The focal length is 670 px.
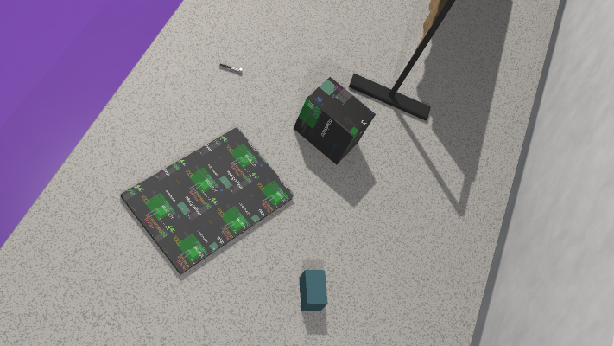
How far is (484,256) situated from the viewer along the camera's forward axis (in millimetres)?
1152

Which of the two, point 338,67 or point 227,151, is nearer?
point 227,151

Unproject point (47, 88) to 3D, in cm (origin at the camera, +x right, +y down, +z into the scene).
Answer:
(-76.0, -24.7, 195.9)

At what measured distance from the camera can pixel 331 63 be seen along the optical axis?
1.268m

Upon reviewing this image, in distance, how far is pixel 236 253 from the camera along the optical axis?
103.8cm

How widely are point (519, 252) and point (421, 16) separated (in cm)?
53.9

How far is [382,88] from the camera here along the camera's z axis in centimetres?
125.6

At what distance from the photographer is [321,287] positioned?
1007mm

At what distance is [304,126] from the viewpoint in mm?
1150

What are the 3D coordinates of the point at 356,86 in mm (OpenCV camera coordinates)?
(92, -160, 1243)

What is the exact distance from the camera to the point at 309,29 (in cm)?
129.4

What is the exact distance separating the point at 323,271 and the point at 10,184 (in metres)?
1.136

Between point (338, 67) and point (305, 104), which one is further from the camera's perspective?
point (338, 67)

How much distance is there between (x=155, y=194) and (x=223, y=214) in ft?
0.362

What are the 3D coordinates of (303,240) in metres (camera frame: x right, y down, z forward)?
(-0.006, 0.108, 1.079)

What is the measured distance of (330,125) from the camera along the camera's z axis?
43.36 inches

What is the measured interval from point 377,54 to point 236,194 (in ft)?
1.430

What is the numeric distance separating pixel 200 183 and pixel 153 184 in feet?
0.243

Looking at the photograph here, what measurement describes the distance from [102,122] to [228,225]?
0.270 metres

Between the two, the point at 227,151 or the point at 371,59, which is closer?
the point at 227,151

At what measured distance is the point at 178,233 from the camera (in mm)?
1018
